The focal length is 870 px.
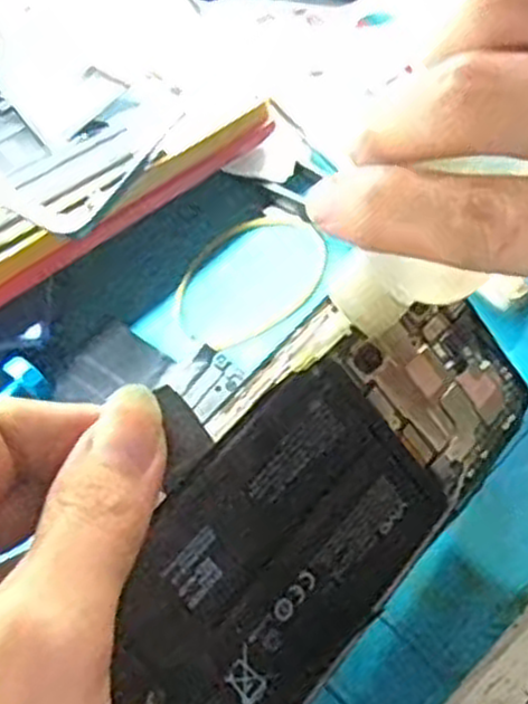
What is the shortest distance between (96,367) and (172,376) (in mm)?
26

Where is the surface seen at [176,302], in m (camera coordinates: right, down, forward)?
(-0.031, -0.018, 0.308)

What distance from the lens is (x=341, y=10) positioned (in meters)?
0.360

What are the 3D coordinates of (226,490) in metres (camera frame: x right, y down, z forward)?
(-0.009, 0.034, 0.217)

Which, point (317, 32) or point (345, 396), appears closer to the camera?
point (345, 396)

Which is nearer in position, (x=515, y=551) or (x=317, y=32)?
(x=515, y=551)

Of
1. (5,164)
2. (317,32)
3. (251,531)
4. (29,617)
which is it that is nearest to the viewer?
(29,617)

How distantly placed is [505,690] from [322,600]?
5.9 cm

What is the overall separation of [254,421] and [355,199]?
0.064 meters

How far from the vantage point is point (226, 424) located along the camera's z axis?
22.1 centimetres

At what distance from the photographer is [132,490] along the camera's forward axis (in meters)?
0.197

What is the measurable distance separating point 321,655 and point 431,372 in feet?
0.277

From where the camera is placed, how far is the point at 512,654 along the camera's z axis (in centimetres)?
24.3

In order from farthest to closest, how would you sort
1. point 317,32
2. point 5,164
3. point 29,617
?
1. point 317,32
2. point 5,164
3. point 29,617

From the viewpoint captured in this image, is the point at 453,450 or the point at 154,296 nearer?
the point at 453,450

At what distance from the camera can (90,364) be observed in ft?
0.968

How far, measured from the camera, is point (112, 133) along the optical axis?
1.004 ft

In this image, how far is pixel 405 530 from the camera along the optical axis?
0.241 meters

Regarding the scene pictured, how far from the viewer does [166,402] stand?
0.707ft

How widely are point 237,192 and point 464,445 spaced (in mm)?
127

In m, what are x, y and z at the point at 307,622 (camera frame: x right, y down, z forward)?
(0.011, 0.069, 0.224)

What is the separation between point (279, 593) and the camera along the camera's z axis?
0.730ft
